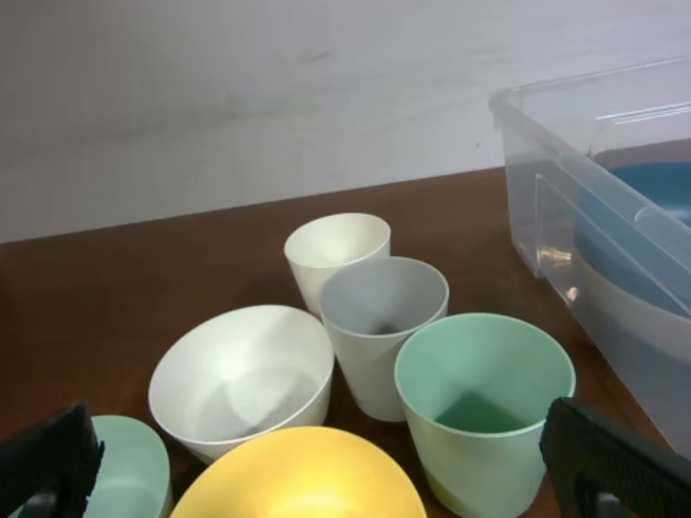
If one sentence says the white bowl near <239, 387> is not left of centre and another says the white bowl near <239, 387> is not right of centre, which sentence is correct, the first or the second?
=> the second
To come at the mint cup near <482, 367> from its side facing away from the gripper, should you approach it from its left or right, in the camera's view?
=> right
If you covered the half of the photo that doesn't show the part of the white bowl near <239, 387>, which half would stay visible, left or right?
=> left
